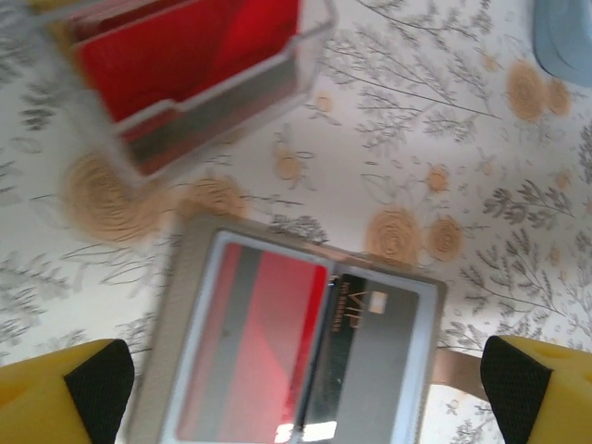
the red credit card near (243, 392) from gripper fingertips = 8.4 cm.
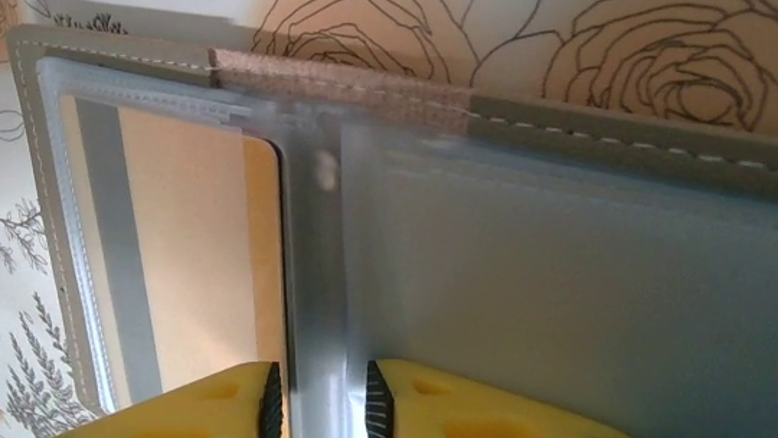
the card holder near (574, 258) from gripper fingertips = 5.0 cm.
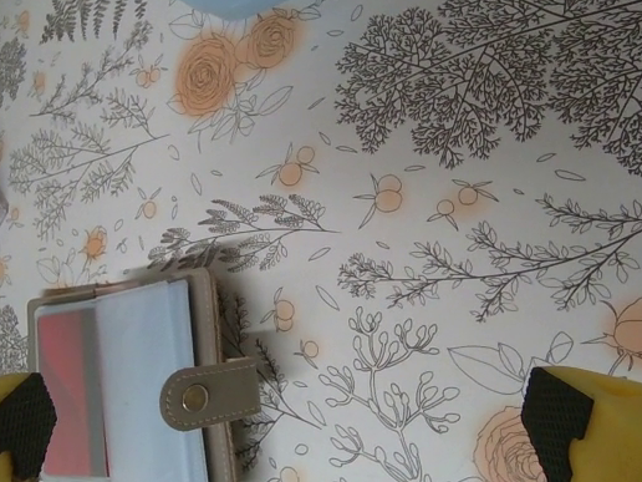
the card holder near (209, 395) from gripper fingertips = 10.0 cm.
